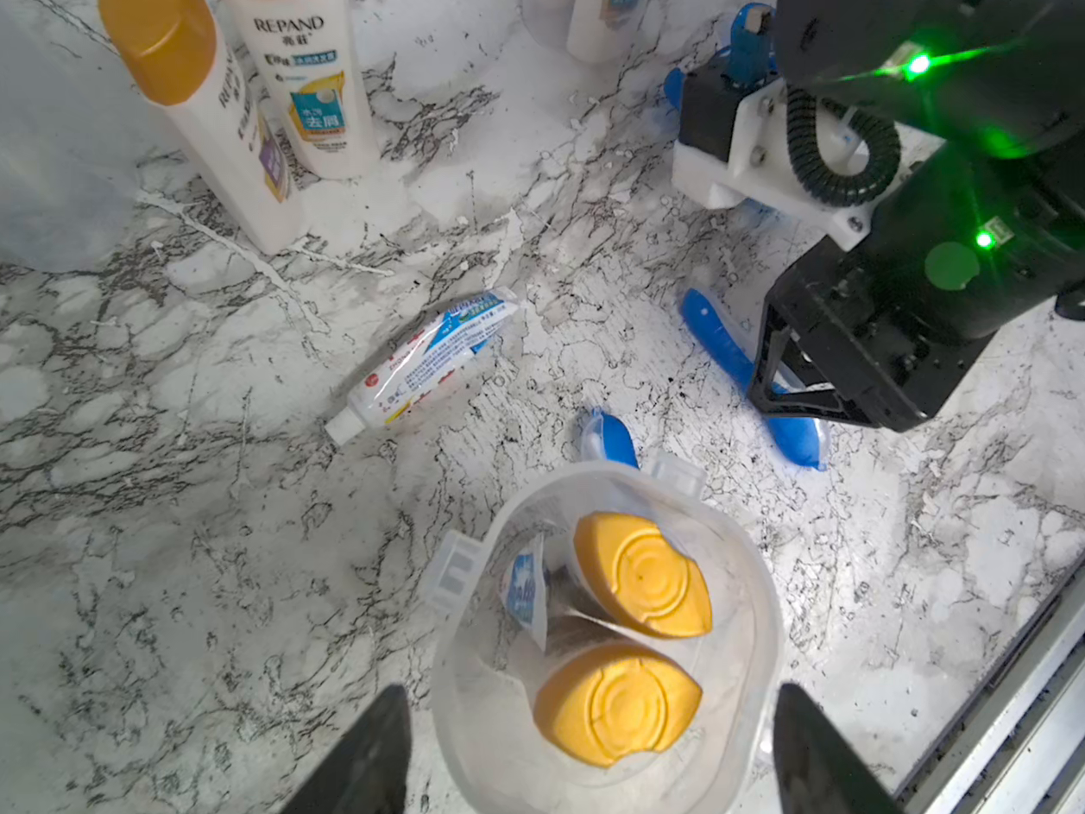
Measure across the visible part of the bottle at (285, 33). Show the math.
Physical size ≈ 3.8 cm
Endpoints: (251, 50), (348, 3)
Apparent size = √((348 − 251)² + (50 − 3)²) = 108 px
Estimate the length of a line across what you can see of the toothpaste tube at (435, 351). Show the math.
Physical size ≈ 9.6 cm
Endpoints: (334, 440), (506, 290)
Apparent size = √((506 − 334)² + (440 − 290)²) = 228 px
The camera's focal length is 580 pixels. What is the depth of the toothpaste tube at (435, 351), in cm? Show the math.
Depth = focal length × physical size / apparent size = 580 × 9.6 / 228 = 24.4 cm
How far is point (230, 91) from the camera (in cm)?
19.2
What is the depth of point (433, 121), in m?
0.298
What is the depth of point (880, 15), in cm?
10.4
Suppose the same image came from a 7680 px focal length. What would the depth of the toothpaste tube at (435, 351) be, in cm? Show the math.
Depth = focal length × physical size / apparent size = 7680 × 9.6 / 228 = 323.4 cm
